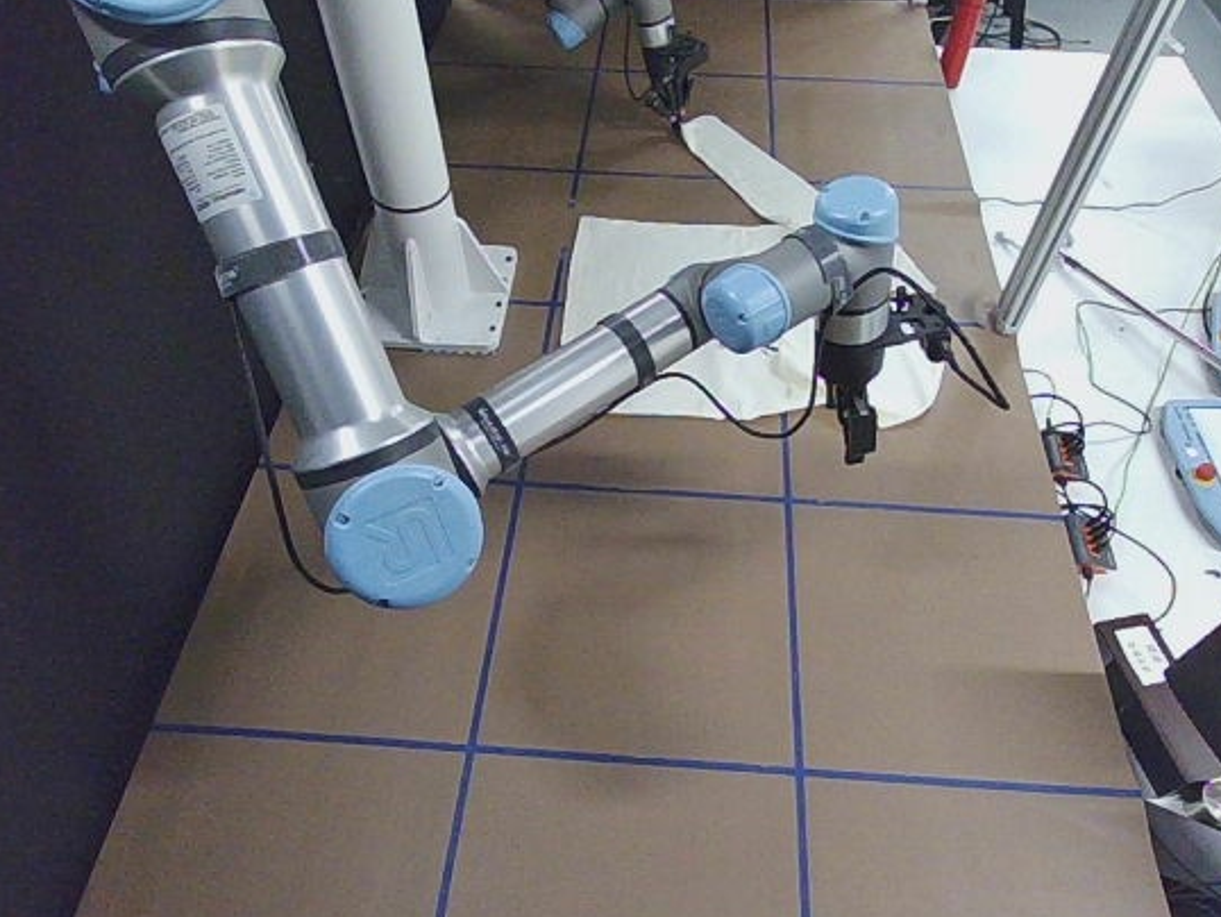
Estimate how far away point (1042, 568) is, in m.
1.169
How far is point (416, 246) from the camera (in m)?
1.323
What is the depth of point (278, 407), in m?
1.349
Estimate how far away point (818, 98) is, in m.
1.874
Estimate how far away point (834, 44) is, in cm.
202.8
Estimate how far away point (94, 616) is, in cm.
98.0
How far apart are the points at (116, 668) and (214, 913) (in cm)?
32.6
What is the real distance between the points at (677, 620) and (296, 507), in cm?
58.1
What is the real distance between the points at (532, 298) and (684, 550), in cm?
58.8
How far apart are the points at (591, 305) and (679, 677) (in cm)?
71.0
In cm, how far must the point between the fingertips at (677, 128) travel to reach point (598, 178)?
22.8
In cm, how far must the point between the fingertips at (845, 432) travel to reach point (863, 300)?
23.3
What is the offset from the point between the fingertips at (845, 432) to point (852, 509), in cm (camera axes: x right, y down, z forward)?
6.7, 9.2, 22.2
